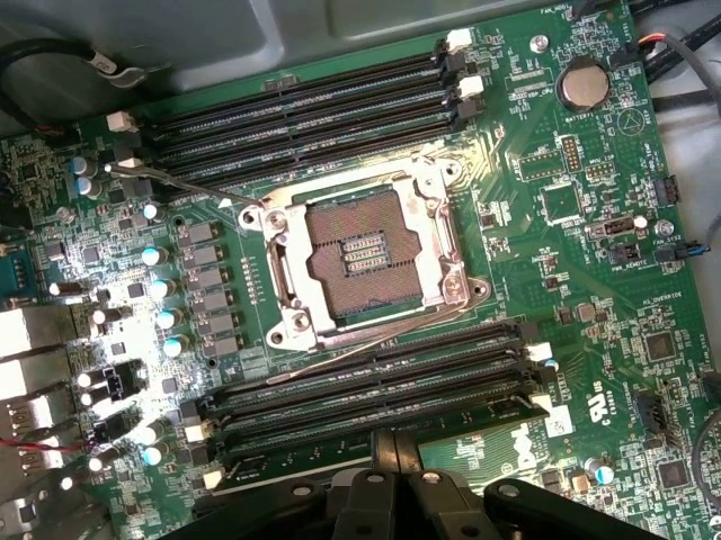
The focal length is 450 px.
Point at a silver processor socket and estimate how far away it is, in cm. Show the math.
Location: (367, 252)
Endpoints: (272, 274), (454, 233)
Span in pixels = √((454 − 272)² + (274 − 233)²) = 187 px
True span ≈ 8.4 cm
Depth = focal length × true span / span in pixels = 450 × 8.4 / 187 = 20.2 cm
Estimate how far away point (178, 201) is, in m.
0.204
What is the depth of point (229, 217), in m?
0.204
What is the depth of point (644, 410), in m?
0.195
